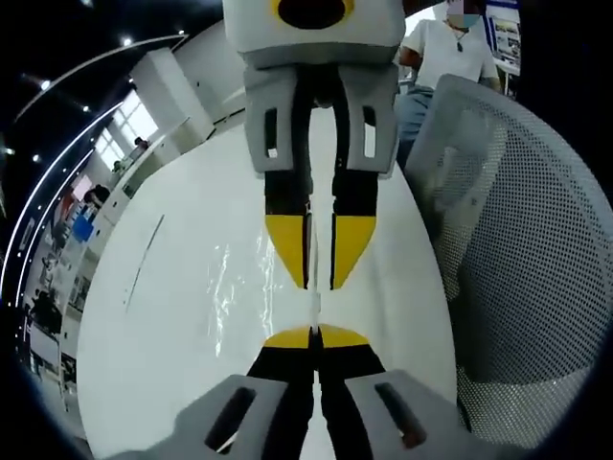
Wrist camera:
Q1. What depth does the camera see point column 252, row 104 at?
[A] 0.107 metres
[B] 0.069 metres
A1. [A] 0.107 metres

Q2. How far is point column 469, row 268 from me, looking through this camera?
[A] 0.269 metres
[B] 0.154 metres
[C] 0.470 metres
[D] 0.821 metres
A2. [B] 0.154 metres

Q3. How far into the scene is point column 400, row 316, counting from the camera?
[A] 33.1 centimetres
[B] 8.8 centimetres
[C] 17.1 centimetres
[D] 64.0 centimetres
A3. [C] 17.1 centimetres

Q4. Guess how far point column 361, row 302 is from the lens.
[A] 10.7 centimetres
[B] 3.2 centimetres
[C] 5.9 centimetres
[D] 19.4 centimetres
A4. [D] 19.4 centimetres

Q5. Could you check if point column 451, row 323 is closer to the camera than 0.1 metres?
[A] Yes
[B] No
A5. [B] No

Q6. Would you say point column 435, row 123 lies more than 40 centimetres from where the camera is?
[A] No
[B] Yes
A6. [A] No

